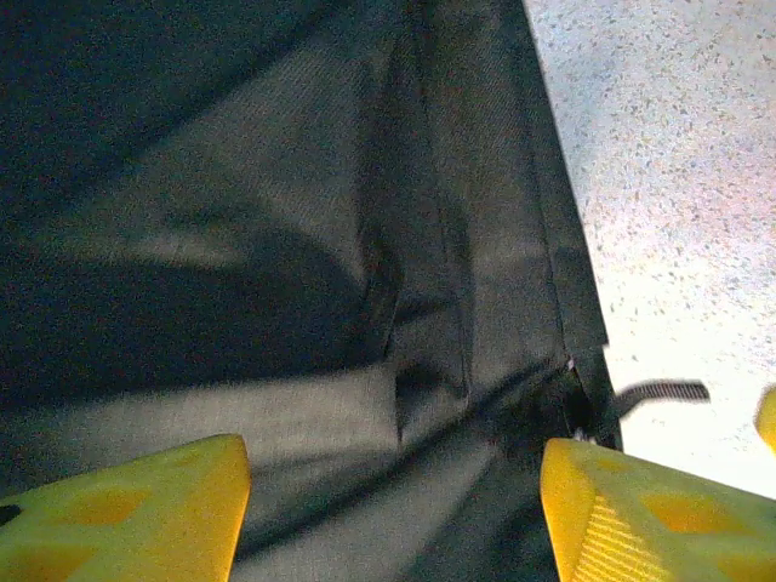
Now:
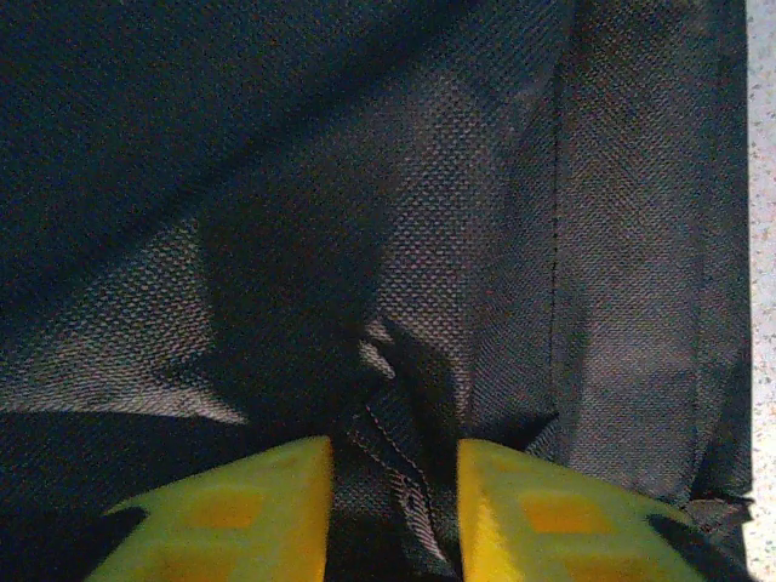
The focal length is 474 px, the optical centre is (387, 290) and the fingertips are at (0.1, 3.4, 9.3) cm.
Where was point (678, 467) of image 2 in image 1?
[551, 328]
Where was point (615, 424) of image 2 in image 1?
[501, 302]
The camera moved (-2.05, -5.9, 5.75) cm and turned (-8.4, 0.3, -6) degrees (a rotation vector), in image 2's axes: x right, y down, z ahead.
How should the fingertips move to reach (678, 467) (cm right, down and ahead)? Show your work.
Same point in image 1: (551, 328)
Lens distortion: small
Corrected for the turn = (551, 328) rotated by (8.4, -0.3, 6) degrees = (546, 275)
Shift in y = 275 - 467 = -192 px
Pixels from centre = 275 - 290 = -15 px
Depth = (focal length * move down - pixels from centre * move ahead) / shift = (474 * (-5.9) - (-15) * 5.75) / (-192) = (-2796.6 - (-86.25)) / (-192) = -2710.35 / (-192) = 14.1 cm
Right of the camera = (x - centre x) * depth / focal length = (678 - 387) * 14.1 / 474 = 8.7 cm
Down from the camera = (y - centre y) * depth / focal length = (467 - 290) * 14.1 / 474 = 5.3 cm
Offset = (right, down, depth) - fingertips = (8.7, 5.3, 14.1) - (0.1, 3.4, 9.3) = (8.6, 1.9, 4.8) cm
Would closing now pinch that exact spot? no
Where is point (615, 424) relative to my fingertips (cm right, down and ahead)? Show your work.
Same point in image 1: (501, 302)
Lens distortion: small
Corrected for the turn = (501, 302) rotated by (8.4, -0.3, 6) degrees = (501, 244)
Shift in y = 244 - 424 = -180 px
Pixels from centre = 244 - 290 = -46 px
Depth = (focal length * move down - pixels from centre * move ahead) / shift = (474 * (-5.9) - (-46) * 5.75) / (-180) = (-2796.6 - (-264.5)) / (-180) = -2532.1 / (-180) = 14.1 cm
Right of the camera = (x - centre x) * depth / focal length = (615 - 387) * 14.1 / 474 = 6.8 cm
Down from the camera = (y - centre y) * depth / focal length = (424 - 290) * 14.1 / 474 = 4.0 cm
Offset = (right, down, depth) - fingertips = (6.8, 4.0, 14.1) - (0.1, 3.4, 9.3) = (6.7, 0.6, 4.8) cm
Would closing now pinch that exact spot? no
